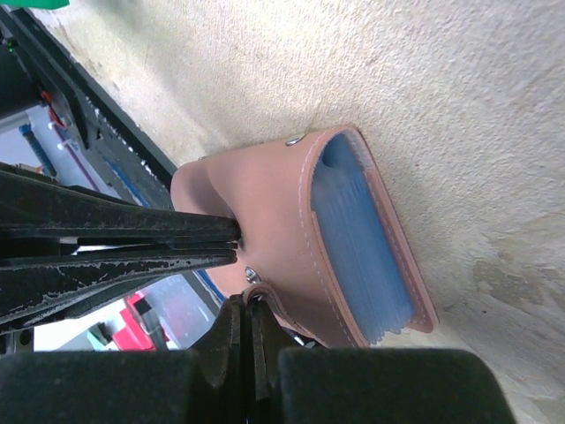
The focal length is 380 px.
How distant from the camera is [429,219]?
10.5cm

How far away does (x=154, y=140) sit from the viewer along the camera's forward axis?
24.2cm

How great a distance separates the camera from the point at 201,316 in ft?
1.256

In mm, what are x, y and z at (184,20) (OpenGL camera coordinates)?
(-37, 72, -142)

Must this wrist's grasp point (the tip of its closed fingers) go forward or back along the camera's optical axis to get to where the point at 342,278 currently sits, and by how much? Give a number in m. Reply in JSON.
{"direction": "back", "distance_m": 0.039}

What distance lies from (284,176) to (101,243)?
6.3 centimetres

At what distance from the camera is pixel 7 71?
0.344 metres

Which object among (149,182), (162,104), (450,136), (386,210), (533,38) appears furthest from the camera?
(149,182)

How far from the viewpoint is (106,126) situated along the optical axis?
30.0 cm

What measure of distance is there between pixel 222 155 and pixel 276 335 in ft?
0.243

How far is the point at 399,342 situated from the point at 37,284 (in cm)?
12.6

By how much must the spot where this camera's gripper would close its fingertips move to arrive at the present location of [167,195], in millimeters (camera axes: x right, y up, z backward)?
(-71, 40, -125)

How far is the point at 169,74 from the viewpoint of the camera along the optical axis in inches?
6.92

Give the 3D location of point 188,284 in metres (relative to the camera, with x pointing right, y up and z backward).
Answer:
(-0.088, -0.068, -0.349)

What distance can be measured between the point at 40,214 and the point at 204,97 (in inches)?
3.32

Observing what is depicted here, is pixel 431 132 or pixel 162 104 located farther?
pixel 162 104

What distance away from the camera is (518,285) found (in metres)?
0.095

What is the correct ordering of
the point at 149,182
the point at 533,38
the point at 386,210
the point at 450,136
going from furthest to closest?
the point at 149,182
the point at 386,210
the point at 450,136
the point at 533,38

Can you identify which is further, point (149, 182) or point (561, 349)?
point (149, 182)

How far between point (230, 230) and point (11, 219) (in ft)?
0.218

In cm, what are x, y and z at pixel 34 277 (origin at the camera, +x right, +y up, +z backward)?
(-6.9, -1.8, -10.1)

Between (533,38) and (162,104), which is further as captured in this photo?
(162,104)

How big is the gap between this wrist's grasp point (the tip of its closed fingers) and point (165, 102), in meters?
0.109

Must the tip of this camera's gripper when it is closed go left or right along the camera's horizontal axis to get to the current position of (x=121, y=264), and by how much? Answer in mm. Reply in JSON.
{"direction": "left", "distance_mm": 37}

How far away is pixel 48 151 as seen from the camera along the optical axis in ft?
2.353

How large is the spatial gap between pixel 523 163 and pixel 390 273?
4.9 cm

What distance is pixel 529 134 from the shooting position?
7.6cm
